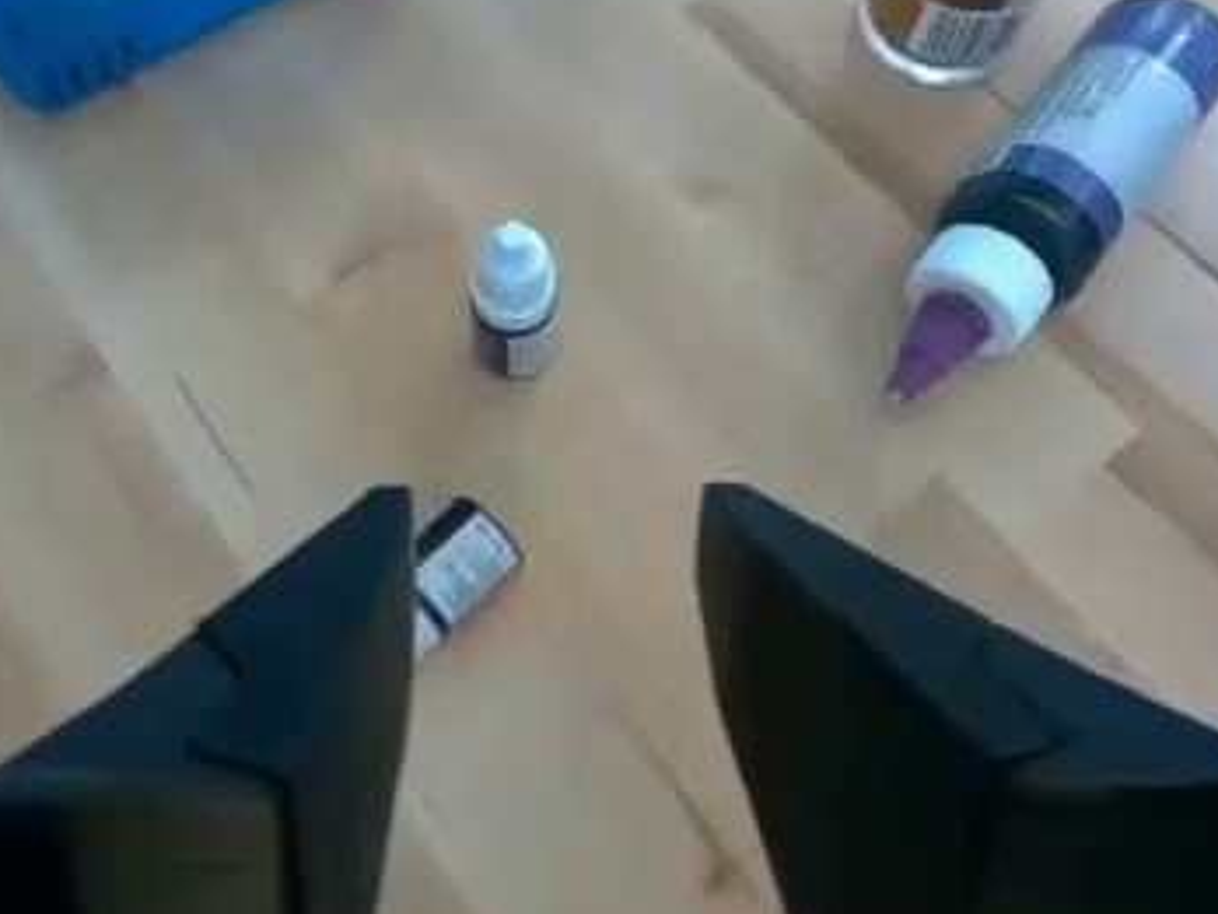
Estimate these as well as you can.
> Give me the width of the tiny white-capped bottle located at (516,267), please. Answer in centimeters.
1.8 centimeters
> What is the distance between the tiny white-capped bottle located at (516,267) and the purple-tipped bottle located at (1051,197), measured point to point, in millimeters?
117 millimeters
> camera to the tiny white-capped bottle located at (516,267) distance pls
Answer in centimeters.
22.8 centimeters
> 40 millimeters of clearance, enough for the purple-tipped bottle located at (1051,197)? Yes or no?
yes
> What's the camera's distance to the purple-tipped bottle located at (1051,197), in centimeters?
24.1 centimeters
